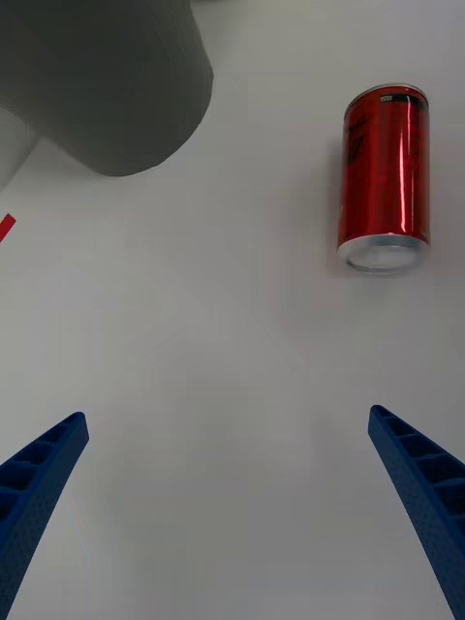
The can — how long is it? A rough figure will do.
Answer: 0.11 m.
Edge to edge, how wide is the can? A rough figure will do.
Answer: 0.05 m.
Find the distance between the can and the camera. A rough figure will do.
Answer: 0.21 m.
